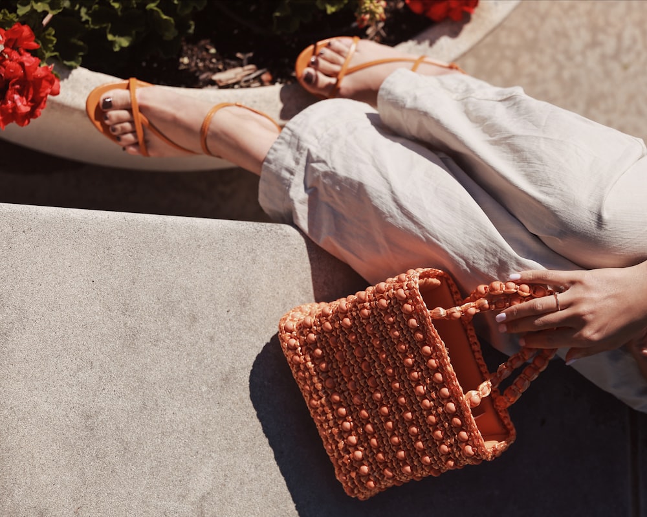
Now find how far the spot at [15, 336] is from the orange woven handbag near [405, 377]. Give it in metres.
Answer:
The real-world distance between the orange woven handbag near [405, 377] and the spot at [15, 336] is approximately 0.410m.
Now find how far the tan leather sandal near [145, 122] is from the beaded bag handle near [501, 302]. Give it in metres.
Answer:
The real-world distance between the beaded bag handle near [501, 302] and the tan leather sandal near [145, 122] is approximately 0.533m.
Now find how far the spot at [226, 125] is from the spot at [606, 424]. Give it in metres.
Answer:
The real-world distance between the spot at [606, 424] and the spot at [226, 125] is approximately 0.575m.
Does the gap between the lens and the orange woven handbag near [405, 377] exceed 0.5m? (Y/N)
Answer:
Y.
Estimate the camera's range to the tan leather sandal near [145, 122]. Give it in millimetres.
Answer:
The camera sees the tan leather sandal near [145, 122] at a depth of 1180mm.
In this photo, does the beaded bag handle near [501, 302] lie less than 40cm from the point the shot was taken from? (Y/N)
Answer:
N.
